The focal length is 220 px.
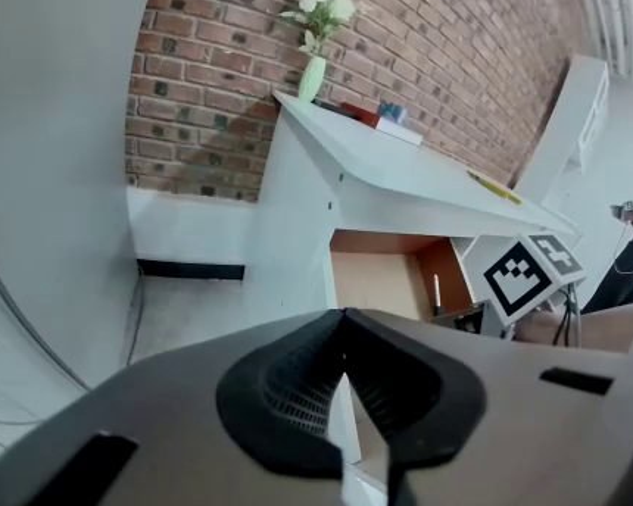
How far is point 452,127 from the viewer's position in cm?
77.6

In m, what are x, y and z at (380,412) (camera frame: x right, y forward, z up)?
(0.027, 0.092, -0.075)

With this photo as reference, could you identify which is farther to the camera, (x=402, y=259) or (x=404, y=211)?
(x=402, y=259)

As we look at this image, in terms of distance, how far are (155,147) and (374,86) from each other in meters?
0.723

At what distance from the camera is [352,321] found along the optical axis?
4.11 inches

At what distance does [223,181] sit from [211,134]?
158mm

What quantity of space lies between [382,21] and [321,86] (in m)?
0.296

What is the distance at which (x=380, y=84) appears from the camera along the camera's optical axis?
1.909ft

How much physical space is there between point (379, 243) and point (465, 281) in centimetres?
17.9

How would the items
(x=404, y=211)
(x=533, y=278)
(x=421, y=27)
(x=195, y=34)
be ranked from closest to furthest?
(x=533, y=278) < (x=404, y=211) < (x=195, y=34) < (x=421, y=27)

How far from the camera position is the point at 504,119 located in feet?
2.707

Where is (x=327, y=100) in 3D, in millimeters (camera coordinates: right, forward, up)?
(25, 585, 471)

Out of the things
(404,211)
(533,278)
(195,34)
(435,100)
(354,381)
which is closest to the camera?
(354,381)

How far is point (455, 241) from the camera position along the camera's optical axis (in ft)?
1.273

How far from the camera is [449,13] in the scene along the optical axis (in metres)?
0.415

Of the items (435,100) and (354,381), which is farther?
(435,100)

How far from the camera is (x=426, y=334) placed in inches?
3.28

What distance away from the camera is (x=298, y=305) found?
12.14 inches

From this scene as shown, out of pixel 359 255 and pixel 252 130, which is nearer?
pixel 359 255

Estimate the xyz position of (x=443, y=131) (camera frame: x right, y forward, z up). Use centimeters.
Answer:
(56.2, 78.2, 52.4)

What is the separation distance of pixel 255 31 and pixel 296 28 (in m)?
0.114

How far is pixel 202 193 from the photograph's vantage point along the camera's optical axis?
27.12 inches
